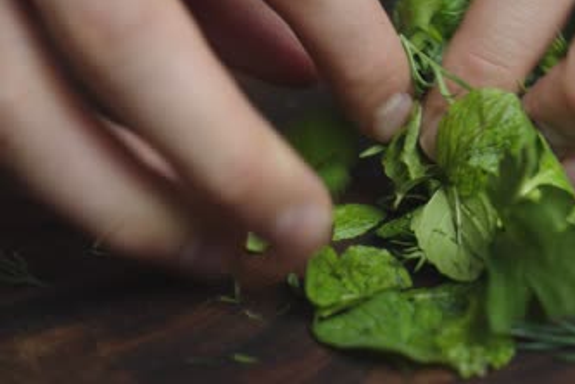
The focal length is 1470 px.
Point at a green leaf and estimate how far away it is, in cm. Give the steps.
Position in the image: (422, 329)
Opposite edges: (316, 320), (511, 341)
Span in the image = √((511 - 316)² + (341 - 320)²) = 196 px
True span ≈ 4.0 cm
Depth = focal length · true span / span in the image = 1470 · 4.0 / 196 = 30.0 cm
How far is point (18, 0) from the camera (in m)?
0.302
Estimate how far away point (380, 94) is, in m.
0.352
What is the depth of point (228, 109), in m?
0.280
